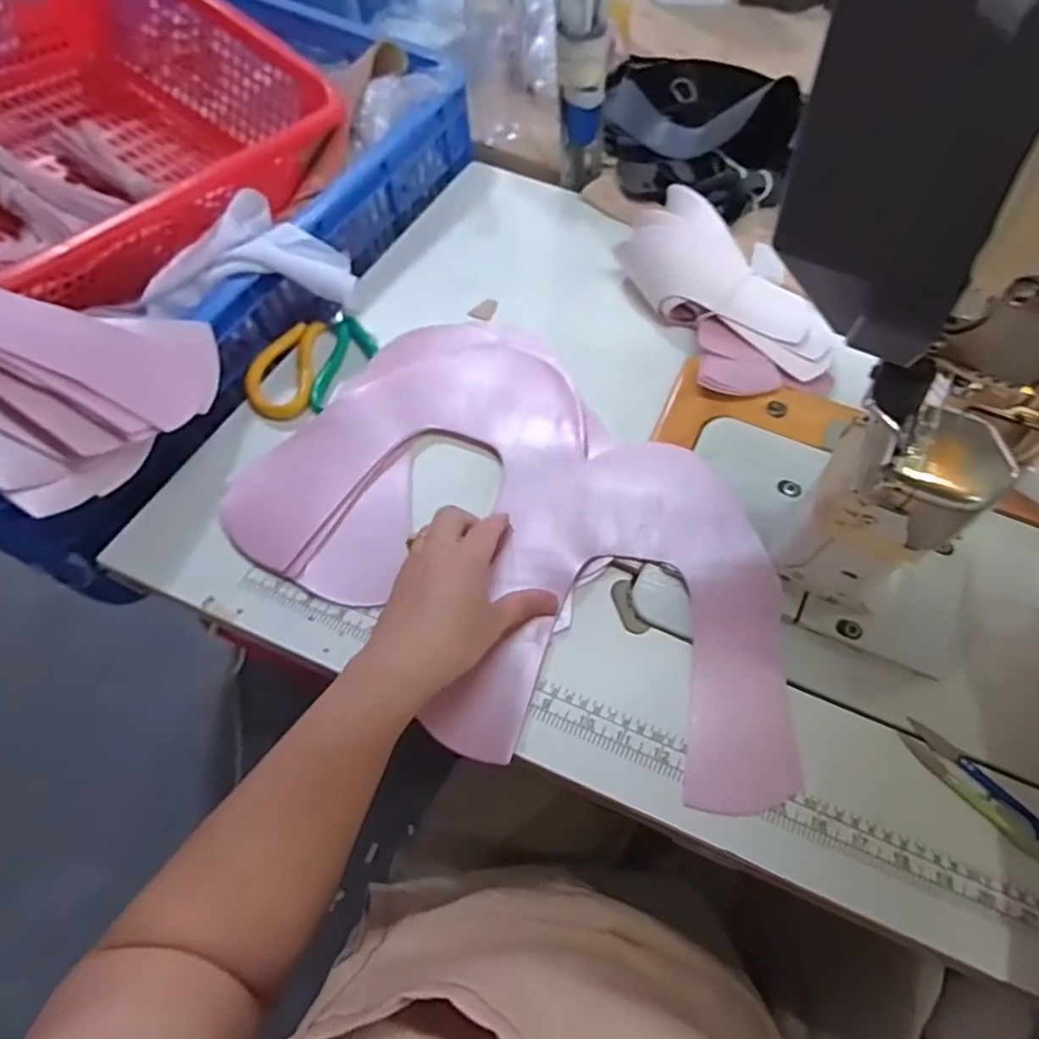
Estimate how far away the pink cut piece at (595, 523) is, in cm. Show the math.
Edge pixels: (420, 716), (791, 716)
Actual size: about 25.4 cm
Size in the image = 791 - 420 = 371 px
Focal length: about 670 px
Distance from the camera = focal length * actual size / size in the image = 670 * 25.4 / 371 = 45.9 cm
